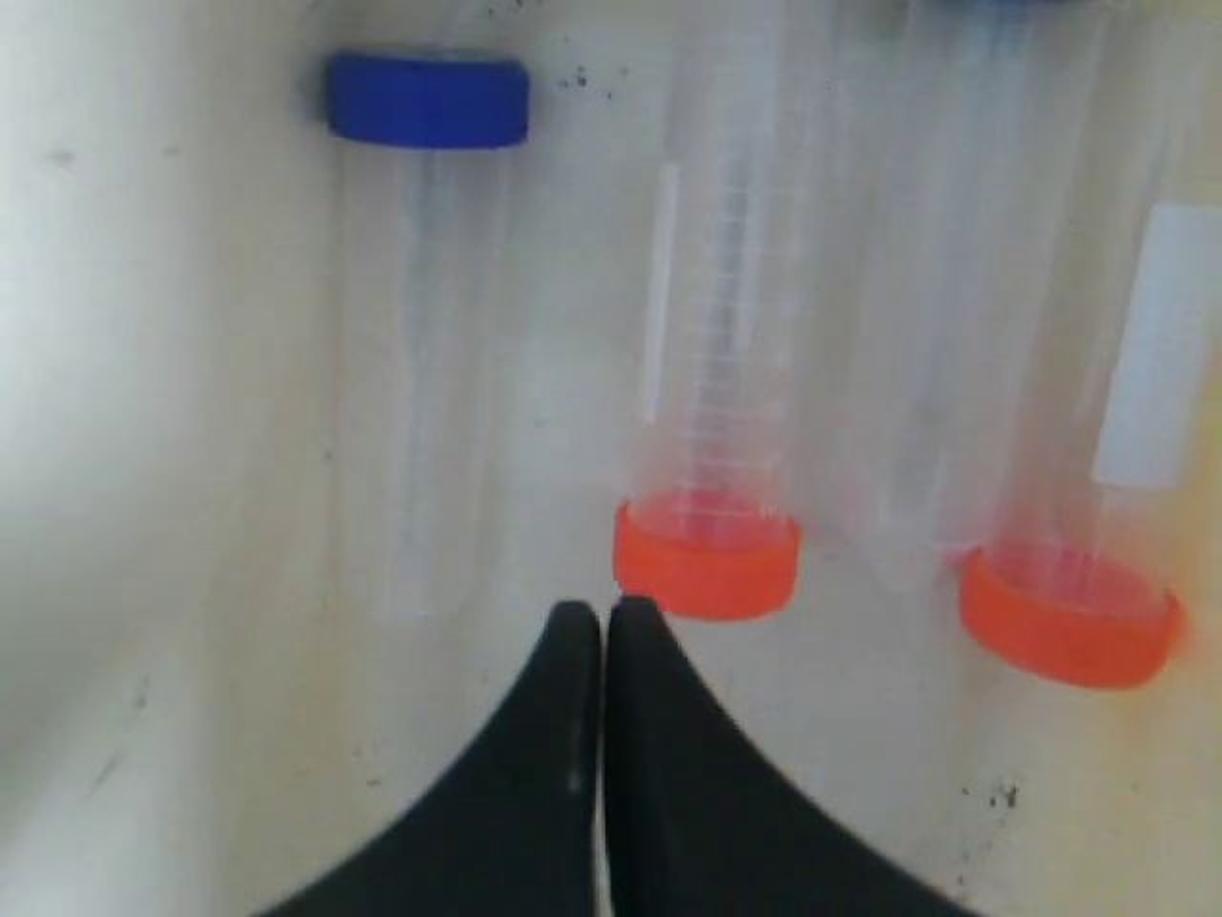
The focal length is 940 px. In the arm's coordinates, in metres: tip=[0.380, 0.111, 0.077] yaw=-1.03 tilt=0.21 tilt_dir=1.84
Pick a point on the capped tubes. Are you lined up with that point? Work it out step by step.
Capped tubes: at (715, 383)
Spot straight below the gripper: (671, 483)
Error right in the picture ≈ 0.007 m
Error up in the picture ≈ 0.018 m
Picture right, in the arm's axes = (cos(yaw), sin(yaw)) = (cos(-1.03), sin(-1.03)) = (0.515, -0.857)
Picture up, in the arm's axes = (-sin(yaw), cos(yaw)) = (0.857, 0.515)
Move = error right × picture right + error up × picture up = 0.007 × (0.515, -0.857) + 0.018 × (0.857, 0.515) = (0.019, 0.003) m
Goal = tip + move = (0.380, 0.111) + (0.019, 0.003) = (0.399, 0.114) m
Distance to move = √(0.019² + 0.003²) = 0.019 m
Lined up (within 0.02 m)? 0.019 < 0.02, so yes
